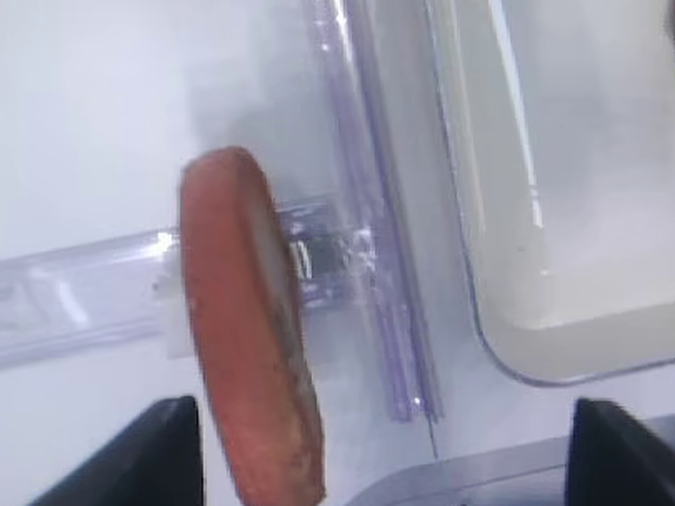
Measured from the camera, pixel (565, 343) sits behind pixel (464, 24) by 3.7 cm.
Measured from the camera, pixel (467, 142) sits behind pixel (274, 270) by 5.6 cm.
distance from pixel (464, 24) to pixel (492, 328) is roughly 10.3 cm
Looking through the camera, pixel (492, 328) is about 27.9 cm away.
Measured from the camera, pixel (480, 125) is 25.7 cm away.
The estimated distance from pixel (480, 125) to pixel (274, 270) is 9.6 cm.
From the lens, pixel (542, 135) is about 26.2 cm away.
